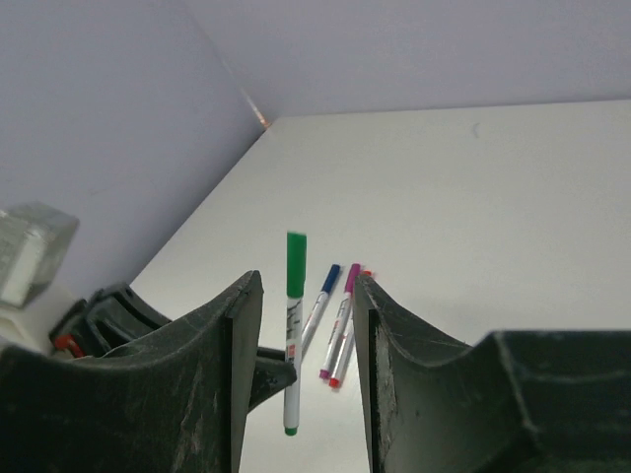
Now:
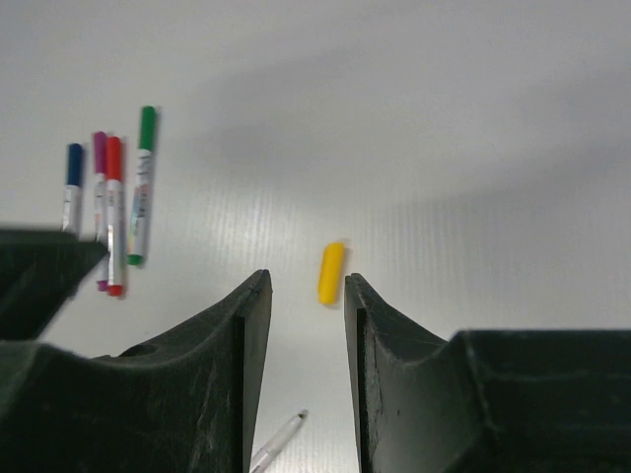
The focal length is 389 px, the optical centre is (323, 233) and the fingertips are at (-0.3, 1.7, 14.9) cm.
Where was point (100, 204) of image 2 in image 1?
[340, 313]
